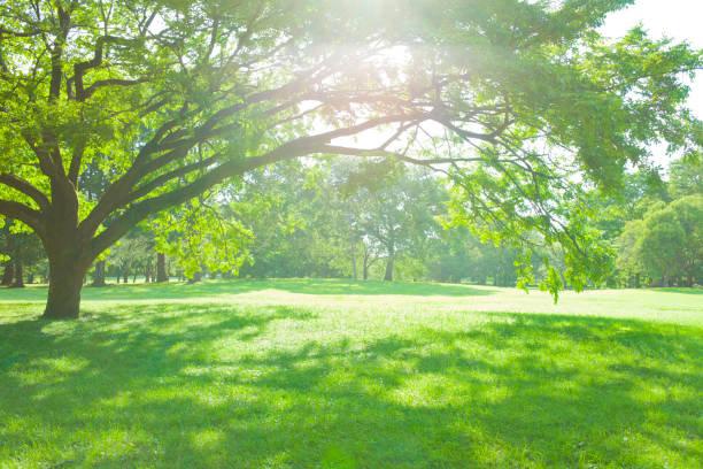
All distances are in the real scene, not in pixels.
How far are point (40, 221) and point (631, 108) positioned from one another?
50.1 feet

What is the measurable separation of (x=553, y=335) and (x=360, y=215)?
127ft

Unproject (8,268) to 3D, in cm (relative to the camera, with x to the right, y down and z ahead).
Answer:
(-3058, 302, 3878)

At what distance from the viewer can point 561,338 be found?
31.1 ft

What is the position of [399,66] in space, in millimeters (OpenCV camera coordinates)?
(1047, -3695, 9547)

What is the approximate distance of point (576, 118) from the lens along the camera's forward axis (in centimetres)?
701

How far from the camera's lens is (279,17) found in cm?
932

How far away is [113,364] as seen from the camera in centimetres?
845

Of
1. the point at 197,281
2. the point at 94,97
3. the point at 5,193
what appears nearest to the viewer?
the point at 94,97

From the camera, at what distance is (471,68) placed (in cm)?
765

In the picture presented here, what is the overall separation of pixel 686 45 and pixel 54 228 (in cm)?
1656

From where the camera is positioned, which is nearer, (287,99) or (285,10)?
(285,10)

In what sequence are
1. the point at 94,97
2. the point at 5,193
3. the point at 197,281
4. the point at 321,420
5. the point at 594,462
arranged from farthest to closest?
the point at 197,281
the point at 5,193
the point at 94,97
the point at 321,420
the point at 594,462

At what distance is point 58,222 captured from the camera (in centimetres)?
1292

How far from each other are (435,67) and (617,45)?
4.31 meters

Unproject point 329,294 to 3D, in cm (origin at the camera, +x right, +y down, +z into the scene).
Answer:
(-157, 423, 3047)

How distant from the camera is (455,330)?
1038 centimetres

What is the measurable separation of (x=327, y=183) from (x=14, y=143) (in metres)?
35.4

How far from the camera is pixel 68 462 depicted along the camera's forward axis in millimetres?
4395

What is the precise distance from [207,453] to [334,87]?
30.7ft

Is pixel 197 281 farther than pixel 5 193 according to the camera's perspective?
Yes

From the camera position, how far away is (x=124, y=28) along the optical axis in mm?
12094

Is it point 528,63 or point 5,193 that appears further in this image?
point 5,193
